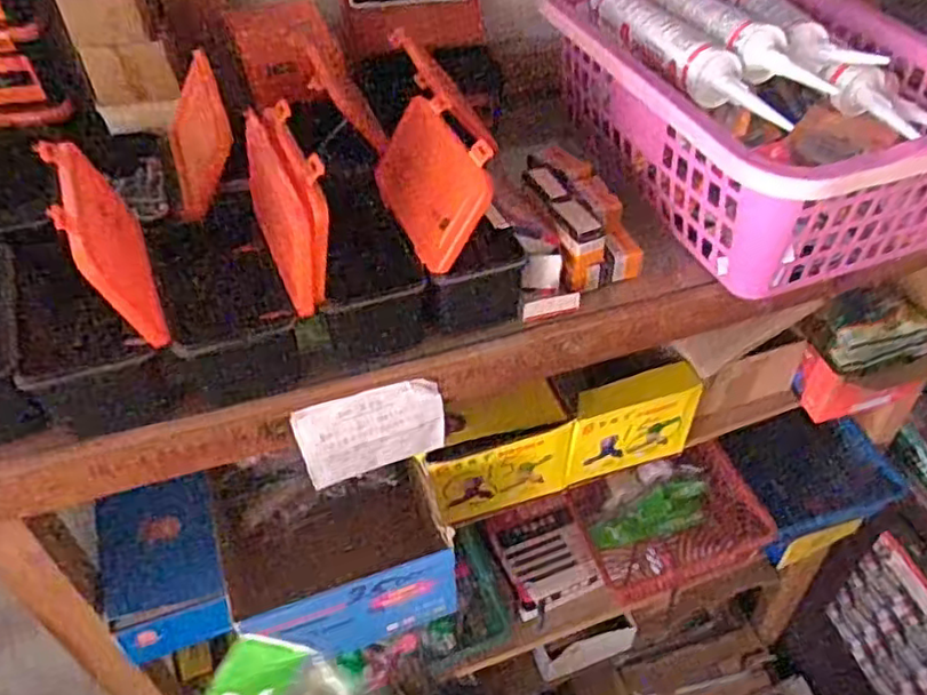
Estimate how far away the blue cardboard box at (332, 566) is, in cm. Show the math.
Edge pixels: (219, 553), (455, 555)
Physical size ≈ 22.3 cm
Size in pixels = √((455 − 219)² + (555 − 553)²) = 236 px
Focal length ≈ 750 px
Distance from the camera = focal length × physical size / size in pixels = 750 × 22.3 / 236 = 70.9 cm
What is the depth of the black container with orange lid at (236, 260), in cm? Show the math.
Edge pixels: (251, 116), (282, 393)
Physical size ≈ 19.3 cm
Size in pixels = √((282 − 251)² + (393 − 116)²) = 279 px
Distance from the camera = focal length × physical size / size in pixels = 750 × 19.3 / 279 = 51.9 cm
